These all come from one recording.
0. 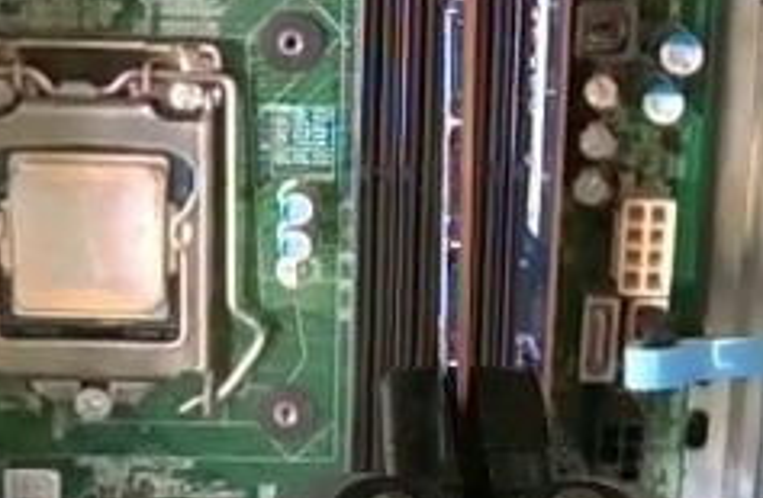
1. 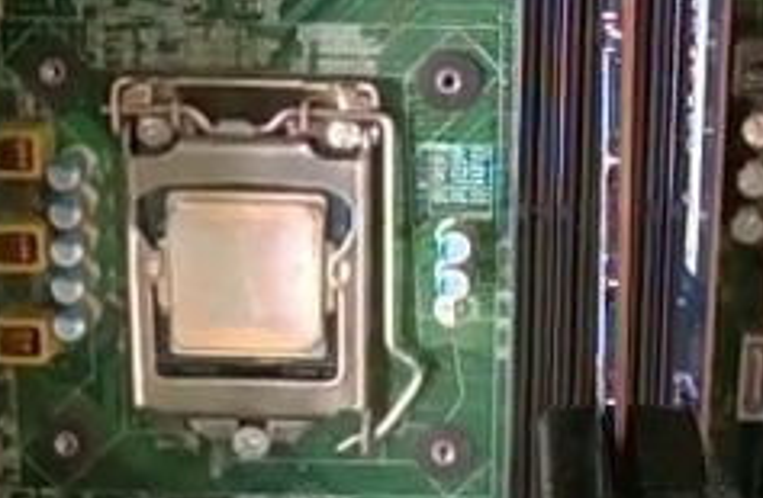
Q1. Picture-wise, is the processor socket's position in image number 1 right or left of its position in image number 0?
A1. right

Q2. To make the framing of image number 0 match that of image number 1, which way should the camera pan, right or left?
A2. left

